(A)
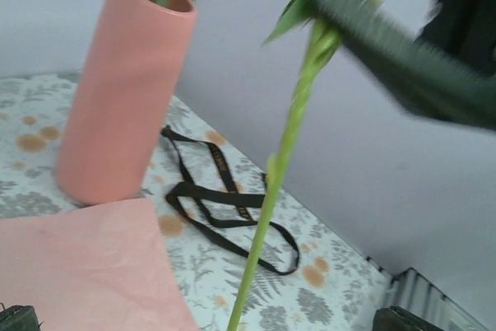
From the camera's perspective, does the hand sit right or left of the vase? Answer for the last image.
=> Right
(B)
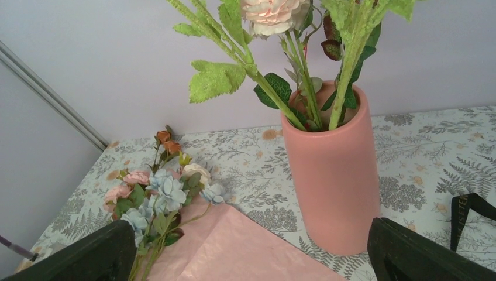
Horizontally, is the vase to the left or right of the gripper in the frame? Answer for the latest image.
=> Right
